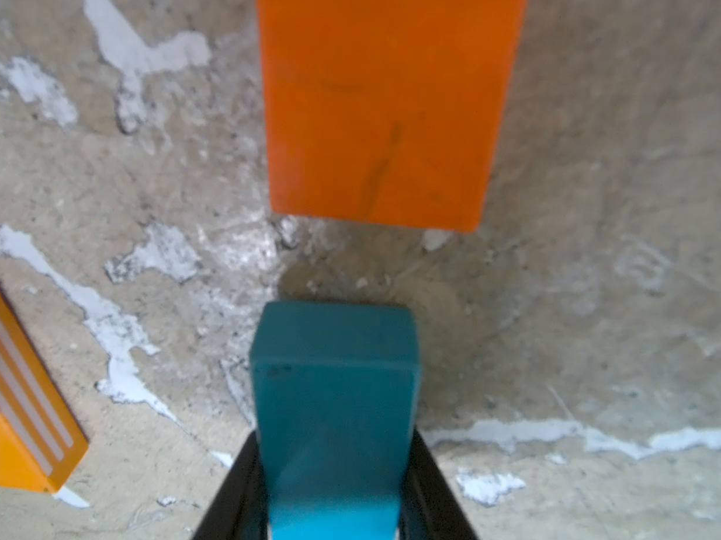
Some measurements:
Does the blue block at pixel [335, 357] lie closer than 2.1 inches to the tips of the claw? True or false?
True
